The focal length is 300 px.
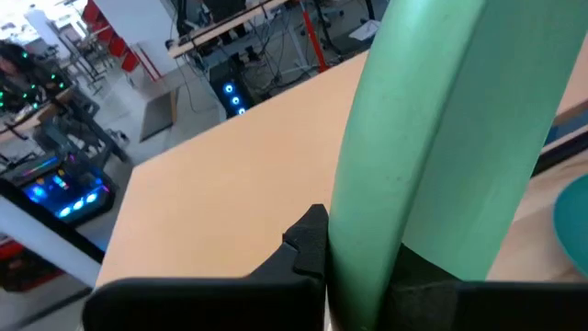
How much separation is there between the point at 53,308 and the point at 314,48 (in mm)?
2891

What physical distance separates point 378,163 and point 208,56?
10.854 ft

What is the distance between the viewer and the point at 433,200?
146 millimetres

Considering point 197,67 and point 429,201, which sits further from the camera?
point 197,67

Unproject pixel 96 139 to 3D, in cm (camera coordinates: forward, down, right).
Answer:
(322.3, -31.6, -218.3)

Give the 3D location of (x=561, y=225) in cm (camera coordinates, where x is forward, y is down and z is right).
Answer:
(41.4, 8.1, 37.3)

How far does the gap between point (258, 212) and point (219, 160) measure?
0.332 m

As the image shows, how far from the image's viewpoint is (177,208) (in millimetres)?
843

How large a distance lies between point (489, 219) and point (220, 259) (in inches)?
22.17

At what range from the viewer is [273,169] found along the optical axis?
805 mm

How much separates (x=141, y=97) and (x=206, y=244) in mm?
4836

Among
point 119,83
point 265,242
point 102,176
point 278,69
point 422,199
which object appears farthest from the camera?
point 119,83

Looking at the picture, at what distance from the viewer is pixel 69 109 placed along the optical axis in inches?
113.33

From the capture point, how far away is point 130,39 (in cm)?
439.5

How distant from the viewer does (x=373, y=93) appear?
0.204 ft

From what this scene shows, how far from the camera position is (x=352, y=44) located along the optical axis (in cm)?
300.9

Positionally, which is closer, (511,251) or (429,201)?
(429,201)

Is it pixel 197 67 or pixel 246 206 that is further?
pixel 197 67

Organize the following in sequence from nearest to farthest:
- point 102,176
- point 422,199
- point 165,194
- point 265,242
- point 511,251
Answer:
point 422,199
point 511,251
point 265,242
point 165,194
point 102,176

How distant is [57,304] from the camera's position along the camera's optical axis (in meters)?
1.825

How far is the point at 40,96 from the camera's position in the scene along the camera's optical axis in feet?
8.526

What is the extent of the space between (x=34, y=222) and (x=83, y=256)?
31.9 cm

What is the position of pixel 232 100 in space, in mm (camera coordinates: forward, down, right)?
(2658, -603, -569)
